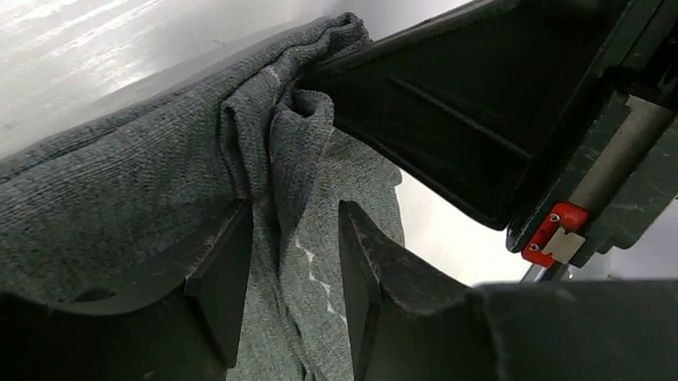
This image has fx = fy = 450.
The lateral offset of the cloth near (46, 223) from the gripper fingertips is 0.063 m to the left.
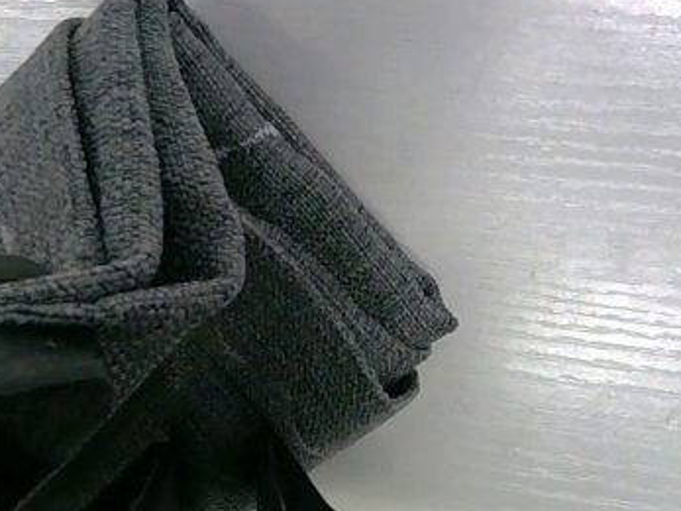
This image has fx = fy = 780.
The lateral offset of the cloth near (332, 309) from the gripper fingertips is 0.020 m to the right.
